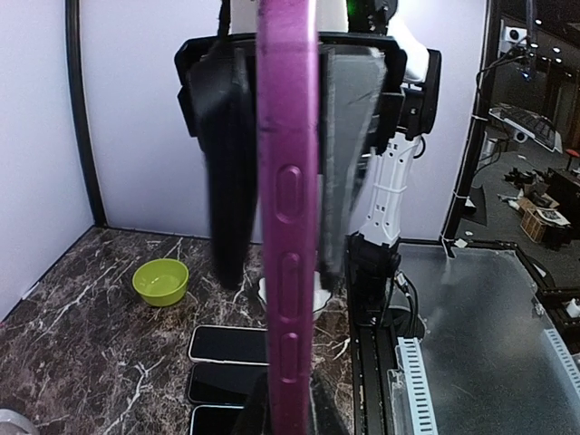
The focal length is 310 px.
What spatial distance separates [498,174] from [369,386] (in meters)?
4.20

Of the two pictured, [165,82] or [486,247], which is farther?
[486,247]

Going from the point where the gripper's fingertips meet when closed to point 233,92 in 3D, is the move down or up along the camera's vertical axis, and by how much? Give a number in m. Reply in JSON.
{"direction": "up", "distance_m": 0.087}

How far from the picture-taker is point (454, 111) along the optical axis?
2.007 ft

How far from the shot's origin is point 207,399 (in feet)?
1.29

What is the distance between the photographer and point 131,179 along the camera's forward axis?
801mm

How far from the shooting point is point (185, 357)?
1.525 feet

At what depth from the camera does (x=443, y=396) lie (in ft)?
1.30

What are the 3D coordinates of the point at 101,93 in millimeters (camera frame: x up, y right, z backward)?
(332, -482, -685)

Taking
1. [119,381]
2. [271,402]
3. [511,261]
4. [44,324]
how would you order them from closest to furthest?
[271,402] < [119,381] < [44,324] < [511,261]

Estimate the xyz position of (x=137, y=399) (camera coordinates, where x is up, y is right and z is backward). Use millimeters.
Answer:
(-274, -221, -384)

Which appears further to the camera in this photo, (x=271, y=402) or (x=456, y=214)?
(x=456, y=214)

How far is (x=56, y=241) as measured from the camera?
0.67 meters

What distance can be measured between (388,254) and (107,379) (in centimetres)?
52.0

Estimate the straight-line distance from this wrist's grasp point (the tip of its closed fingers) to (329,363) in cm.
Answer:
42.5

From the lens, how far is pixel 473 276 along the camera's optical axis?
659 millimetres

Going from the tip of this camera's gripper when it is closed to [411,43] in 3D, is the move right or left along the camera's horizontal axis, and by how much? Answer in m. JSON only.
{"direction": "right", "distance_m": 0.166}

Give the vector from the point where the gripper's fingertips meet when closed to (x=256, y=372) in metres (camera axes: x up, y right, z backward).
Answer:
(-0.184, -0.043, -0.348)

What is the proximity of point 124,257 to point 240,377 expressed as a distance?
433 mm

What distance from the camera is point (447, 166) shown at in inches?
26.74

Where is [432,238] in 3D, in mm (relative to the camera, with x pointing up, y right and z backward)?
(-54, 411, -784)

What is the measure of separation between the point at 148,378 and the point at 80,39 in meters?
0.82

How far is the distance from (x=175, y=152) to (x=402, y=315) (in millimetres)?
649

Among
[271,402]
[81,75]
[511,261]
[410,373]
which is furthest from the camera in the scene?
[511,261]

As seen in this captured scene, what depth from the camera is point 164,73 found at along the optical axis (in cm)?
65.0

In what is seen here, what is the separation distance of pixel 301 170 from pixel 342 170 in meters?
0.02

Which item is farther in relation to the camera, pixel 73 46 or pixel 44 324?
pixel 73 46
